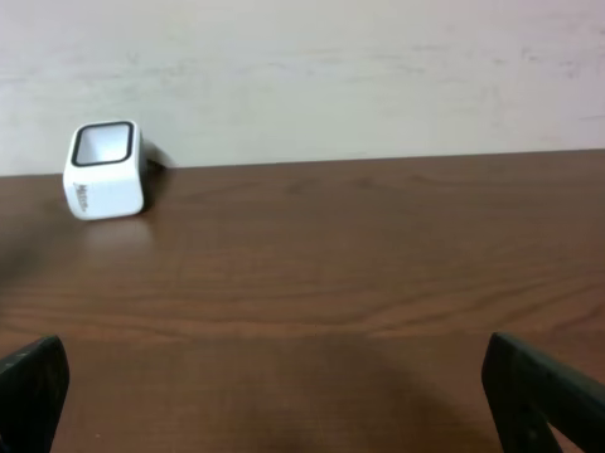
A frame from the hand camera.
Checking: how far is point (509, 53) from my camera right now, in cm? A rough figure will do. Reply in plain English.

Roughly 55 cm from the viewpoint.

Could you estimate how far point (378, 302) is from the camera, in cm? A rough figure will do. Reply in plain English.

Approximately 35 cm.

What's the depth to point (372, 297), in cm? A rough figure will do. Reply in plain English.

35 cm, roughly.

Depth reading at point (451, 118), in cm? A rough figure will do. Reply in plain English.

I'd say 59 cm.

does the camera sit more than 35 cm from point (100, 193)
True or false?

true

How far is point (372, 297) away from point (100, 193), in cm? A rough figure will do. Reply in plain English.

Around 33 cm, point to point.

